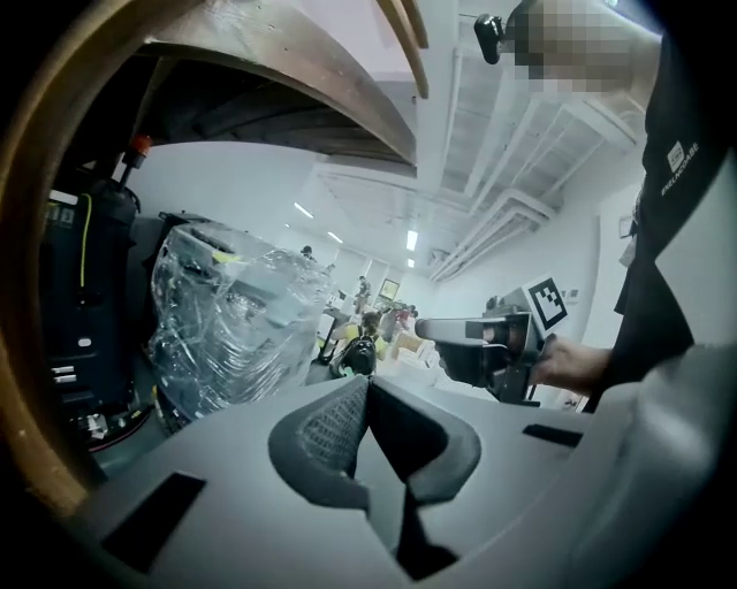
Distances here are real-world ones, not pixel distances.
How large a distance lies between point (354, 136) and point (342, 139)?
8.99 inches

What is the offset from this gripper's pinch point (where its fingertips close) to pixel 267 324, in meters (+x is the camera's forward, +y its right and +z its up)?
(0.397, -0.325, -0.057)

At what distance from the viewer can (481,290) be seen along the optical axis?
7.473ft

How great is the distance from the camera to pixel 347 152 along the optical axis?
1.740m

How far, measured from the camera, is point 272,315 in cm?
51.0

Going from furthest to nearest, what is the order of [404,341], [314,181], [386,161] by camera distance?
[404,341] → [314,181] → [386,161]

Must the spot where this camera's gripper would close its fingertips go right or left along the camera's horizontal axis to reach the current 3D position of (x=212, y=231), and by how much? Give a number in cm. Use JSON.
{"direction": "left", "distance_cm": 56.4}

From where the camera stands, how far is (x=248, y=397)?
19.61 inches

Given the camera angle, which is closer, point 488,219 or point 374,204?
point 488,219

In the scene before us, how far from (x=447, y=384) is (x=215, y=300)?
2626mm

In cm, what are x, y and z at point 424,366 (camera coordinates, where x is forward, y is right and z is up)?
(277.2, 98.4, -131.2)

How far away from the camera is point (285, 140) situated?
1.213 meters

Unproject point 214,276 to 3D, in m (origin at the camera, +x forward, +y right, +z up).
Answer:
(0.369, -0.398, 0.036)

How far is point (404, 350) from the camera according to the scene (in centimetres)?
356.9

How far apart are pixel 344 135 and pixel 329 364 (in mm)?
2292

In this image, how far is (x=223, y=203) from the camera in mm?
1212

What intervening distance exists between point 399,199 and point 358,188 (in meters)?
0.762

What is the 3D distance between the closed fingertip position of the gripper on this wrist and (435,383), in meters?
2.965

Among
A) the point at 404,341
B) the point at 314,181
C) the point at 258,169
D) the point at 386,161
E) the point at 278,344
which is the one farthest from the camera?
the point at 404,341

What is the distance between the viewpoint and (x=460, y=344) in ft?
0.599

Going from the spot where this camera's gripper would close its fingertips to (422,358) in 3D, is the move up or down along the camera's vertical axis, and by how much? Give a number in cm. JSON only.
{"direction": "down", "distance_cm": 126.2}

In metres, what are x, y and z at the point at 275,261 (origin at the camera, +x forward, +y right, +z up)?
(0.499, -0.282, 0.089)

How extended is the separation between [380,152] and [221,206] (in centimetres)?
153.9

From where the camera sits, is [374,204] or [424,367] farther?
[374,204]

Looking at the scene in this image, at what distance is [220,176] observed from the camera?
104.9cm

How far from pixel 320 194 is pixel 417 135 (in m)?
2.953

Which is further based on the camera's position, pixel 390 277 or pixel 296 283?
pixel 390 277
